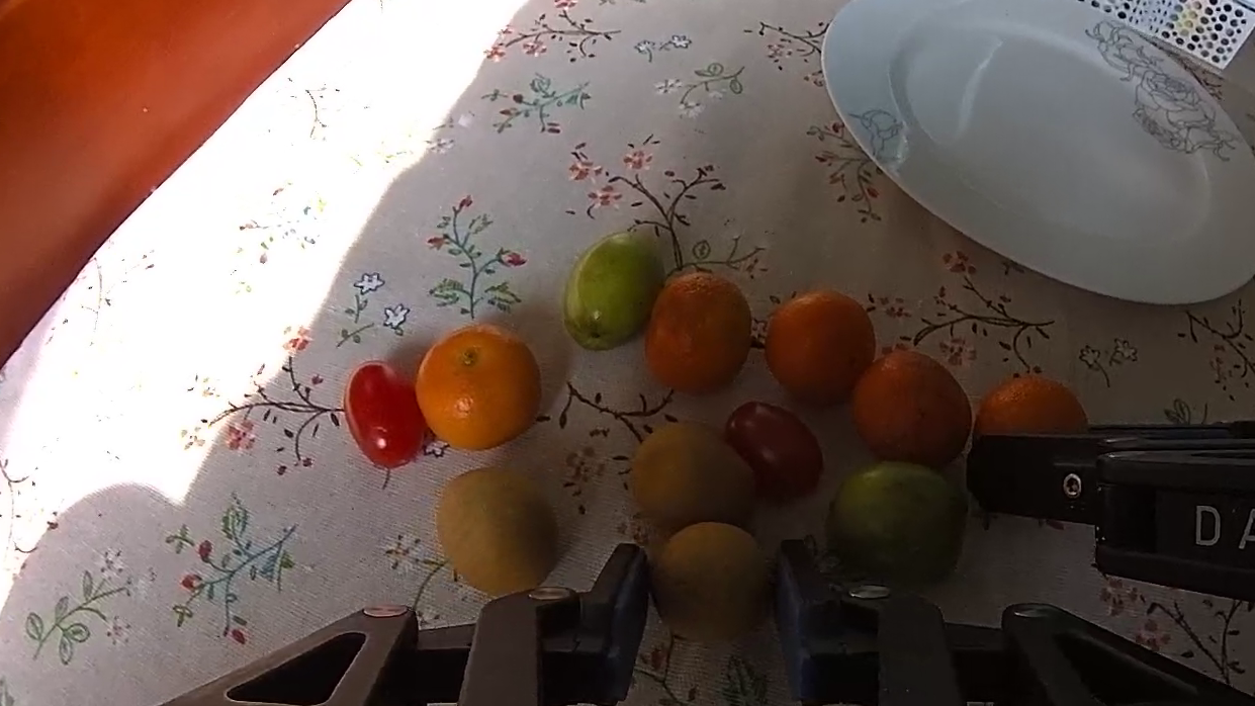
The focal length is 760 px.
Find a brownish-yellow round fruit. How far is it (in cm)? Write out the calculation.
Location: (712, 572)
Endpoints: (699, 523), (725, 639)
Size in pixels = √((725 − 699)² + (639 − 523)²) = 119 px
Real size ≈ 2.4 cm
Depth = focal length × real size / size in pixels = 760 × 2.4 / 119 = 15.3 cm
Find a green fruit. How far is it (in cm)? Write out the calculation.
Location: (616, 280)
Endpoints: (587, 348), (634, 235)
Size in pixels = √((634 − 587)² + (348 − 235)²) = 122 px
Real size ≈ 3.4 cm
Depth = focal length × real size / size in pixels = 760 × 3.4 / 122 = 21.2 cm
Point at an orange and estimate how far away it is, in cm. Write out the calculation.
Location: (818, 335)
Endpoints: (787, 391), (849, 297)
Size in pixels = √((849 − 787)² + (391 − 297)²) = 113 px
Real size ≈ 2.9 cm
Depth = focal length × real size / size in pixels = 760 × 2.9 / 113 = 19.5 cm
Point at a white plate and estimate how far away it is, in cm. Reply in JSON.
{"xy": [1020, 111], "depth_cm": 28.4}
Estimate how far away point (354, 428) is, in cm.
18.0
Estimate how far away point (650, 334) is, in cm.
19.3
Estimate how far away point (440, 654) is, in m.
0.094
